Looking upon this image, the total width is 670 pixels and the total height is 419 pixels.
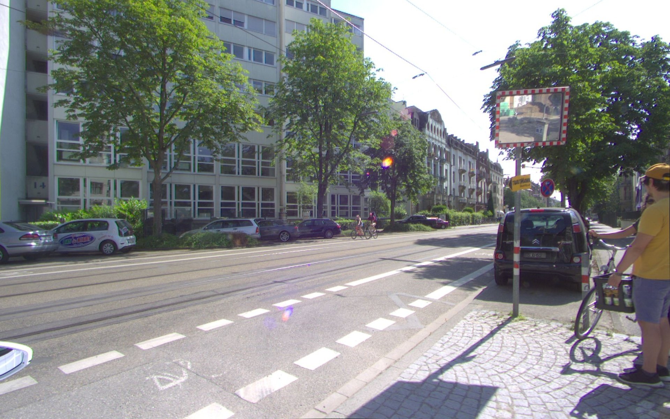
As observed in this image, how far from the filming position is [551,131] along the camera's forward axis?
8.08 metres

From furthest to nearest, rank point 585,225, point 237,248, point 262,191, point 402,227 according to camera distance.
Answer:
point 402,227 → point 262,191 → point 237,248 → point 585,225

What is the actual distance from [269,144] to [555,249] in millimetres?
28413

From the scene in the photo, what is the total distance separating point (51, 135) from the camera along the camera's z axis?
23199 millimetres

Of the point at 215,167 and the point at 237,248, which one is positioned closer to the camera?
the point at 237,248

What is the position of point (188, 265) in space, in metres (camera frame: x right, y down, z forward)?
(-4.35, 1.42, 10.17)

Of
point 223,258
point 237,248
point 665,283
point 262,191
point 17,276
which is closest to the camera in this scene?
point 665,283

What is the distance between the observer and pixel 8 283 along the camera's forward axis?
7363 millimetres

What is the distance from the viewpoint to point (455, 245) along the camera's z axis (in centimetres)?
1783

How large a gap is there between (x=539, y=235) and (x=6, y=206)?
87.7ft

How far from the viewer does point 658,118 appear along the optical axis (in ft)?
70.4

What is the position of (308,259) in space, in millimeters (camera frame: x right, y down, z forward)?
(-922, 1407, 11614)

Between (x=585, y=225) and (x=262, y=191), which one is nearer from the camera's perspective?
(x=585, y=225)

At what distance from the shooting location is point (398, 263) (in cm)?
1057

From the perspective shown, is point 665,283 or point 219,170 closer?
point 665,283

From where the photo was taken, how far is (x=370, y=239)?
23.3 m

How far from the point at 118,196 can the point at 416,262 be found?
2346 centimetres

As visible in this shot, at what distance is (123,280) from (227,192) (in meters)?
27.9

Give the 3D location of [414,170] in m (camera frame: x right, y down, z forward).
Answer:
(7.98, -4.40, 34.52)

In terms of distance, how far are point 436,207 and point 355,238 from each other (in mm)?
33338

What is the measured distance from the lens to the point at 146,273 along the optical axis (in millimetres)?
8557

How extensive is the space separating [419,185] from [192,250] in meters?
30.7

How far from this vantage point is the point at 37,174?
2693 centimetres
